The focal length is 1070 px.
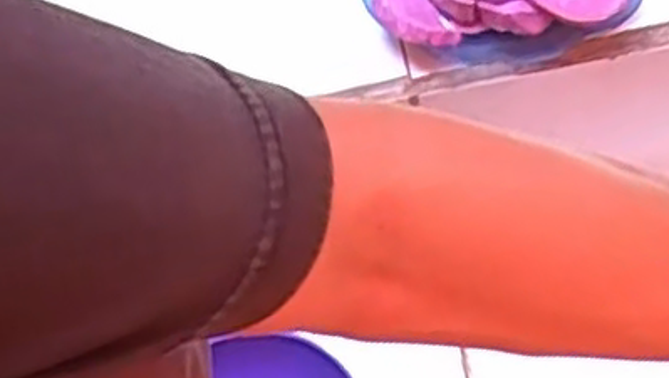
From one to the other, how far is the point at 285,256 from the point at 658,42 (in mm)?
417

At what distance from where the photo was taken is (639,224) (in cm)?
30.0

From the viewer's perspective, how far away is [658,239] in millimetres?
303

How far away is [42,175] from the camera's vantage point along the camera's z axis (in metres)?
0.225

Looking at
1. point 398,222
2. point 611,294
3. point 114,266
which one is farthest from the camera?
point 611,294

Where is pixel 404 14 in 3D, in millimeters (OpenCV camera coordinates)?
(39, -97, 591)

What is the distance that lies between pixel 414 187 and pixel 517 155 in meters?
0.034

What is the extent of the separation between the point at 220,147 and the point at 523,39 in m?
0.373

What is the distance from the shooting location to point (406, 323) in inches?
12.03

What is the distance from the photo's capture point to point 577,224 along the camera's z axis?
0.292 metres

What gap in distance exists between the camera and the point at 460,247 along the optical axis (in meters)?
0.288

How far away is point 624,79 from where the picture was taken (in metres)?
0.631

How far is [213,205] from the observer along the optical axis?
0.243 meters

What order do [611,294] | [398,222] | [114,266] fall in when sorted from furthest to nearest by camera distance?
[611,294] > [398,222] > [114,266]

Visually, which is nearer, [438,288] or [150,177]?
[150,177]

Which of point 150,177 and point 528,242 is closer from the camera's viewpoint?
point 150,177

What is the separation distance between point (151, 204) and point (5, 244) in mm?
31

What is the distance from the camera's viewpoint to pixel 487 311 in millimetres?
307

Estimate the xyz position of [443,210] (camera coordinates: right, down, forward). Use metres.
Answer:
(0.029, 0.006, 0.278)

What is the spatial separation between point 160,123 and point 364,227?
6.0 centimetres

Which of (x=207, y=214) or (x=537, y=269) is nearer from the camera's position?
(x=207, y=214)

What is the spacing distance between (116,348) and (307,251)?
5.0 centimetres

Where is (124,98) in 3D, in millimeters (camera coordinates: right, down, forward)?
(-46, -20, 243)
